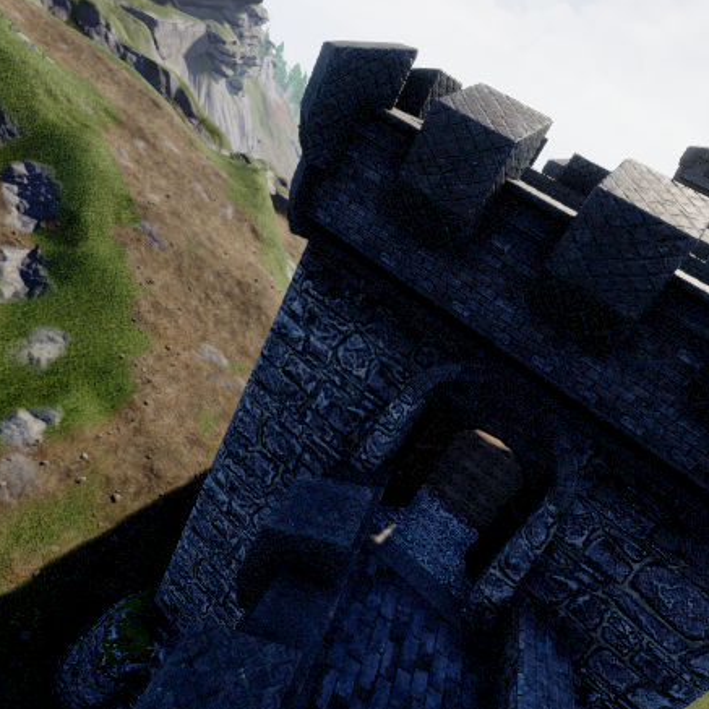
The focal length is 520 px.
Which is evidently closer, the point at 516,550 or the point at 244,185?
the point at 516,550

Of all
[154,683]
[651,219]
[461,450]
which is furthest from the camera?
[461,450]

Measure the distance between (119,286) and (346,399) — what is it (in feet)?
77.2

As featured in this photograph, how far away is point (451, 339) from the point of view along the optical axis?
846 cm

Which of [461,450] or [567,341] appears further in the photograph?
[461,450]

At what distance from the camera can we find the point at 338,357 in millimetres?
10214

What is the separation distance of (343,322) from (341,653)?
18.1 feet

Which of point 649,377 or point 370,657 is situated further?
point 370,657

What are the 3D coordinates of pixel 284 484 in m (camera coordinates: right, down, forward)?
(-1.52, 2.84, 11.73)

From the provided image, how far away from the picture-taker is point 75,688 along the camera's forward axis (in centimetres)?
1505

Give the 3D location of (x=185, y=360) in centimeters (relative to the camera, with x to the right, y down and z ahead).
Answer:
(-899, 25, 2828)

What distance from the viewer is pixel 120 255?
101 ft

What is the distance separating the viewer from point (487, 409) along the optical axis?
10090 millimetres

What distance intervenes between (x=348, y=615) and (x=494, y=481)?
6.33 metres

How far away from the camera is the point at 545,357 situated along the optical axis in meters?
7.67

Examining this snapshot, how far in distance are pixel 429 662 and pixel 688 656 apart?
402 cm

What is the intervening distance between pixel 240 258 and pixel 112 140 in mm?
12632

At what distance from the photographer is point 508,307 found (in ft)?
25.5

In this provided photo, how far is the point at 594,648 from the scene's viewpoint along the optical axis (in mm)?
8809

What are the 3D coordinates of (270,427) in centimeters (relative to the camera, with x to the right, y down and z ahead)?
(-183, 157, 1158)

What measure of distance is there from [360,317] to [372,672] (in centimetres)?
575

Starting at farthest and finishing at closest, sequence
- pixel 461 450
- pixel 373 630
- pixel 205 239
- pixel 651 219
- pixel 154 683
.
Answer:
pixel 205 239 > pixel 461 450 > pixel 373 630 > pixel 651 219 > pixel 154 683

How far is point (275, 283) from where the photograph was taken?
123 feet
